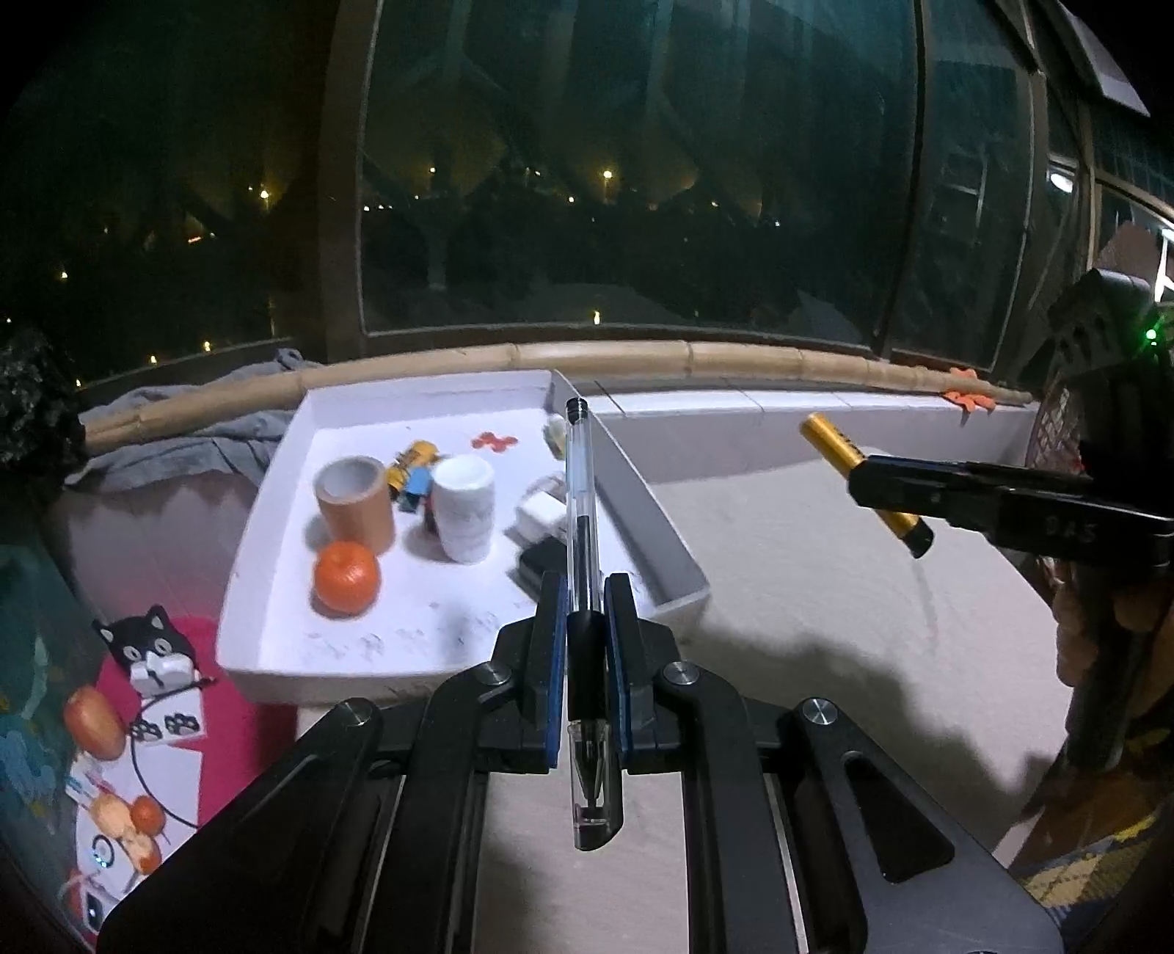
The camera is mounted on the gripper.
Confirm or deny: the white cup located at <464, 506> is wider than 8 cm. No
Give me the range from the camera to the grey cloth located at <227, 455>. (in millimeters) 346 mm
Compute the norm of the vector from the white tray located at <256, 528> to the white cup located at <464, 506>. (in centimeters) 13.8 cm
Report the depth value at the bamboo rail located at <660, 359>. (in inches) 19.8 in
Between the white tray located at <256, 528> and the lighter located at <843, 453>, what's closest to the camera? The lighter
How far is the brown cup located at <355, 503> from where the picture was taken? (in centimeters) 24.0 cm
